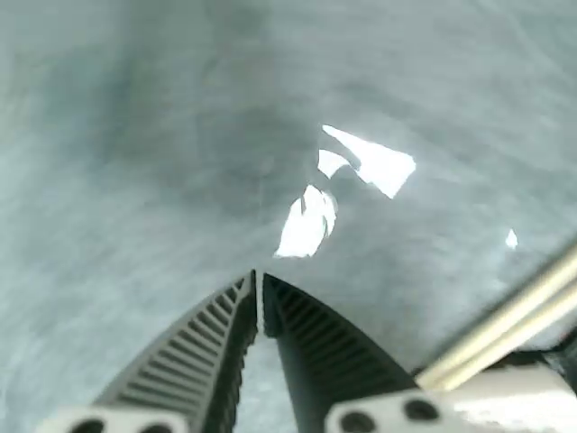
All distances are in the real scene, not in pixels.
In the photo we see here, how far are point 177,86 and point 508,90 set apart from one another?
0.099 m

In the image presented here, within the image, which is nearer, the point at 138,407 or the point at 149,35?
the point at 138,407

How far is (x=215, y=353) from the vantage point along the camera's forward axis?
94mm

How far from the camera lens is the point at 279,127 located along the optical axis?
126 millimetres

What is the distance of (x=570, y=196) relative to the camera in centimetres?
14.4

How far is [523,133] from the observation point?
13.2 centimetres

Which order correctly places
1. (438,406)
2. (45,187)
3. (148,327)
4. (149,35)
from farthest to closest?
(148,327) → (45,187) → (149,35) → (438,406)

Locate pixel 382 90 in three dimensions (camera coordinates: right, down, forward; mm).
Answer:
(29, -38, 122)

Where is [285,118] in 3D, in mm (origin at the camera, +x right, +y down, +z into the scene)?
(-1, -30, 125)

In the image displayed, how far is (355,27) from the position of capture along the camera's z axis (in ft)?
0.372

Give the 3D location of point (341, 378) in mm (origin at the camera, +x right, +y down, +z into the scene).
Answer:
(11, 34, 85)

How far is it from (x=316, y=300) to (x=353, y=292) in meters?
0.049

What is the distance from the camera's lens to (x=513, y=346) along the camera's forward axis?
0.164 m

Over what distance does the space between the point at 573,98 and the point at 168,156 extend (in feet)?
0.421

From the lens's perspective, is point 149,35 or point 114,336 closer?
point 149,35

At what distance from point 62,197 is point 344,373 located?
0.106m

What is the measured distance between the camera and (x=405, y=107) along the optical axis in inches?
4.93

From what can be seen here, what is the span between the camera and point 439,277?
15.8cm

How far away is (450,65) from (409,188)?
0.132ft

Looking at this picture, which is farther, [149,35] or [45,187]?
[45,187]

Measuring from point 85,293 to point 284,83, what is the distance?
107mm

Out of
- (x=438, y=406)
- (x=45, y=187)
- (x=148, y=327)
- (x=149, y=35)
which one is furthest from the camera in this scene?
(x=148, y=327)

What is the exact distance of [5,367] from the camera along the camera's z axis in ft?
0.556
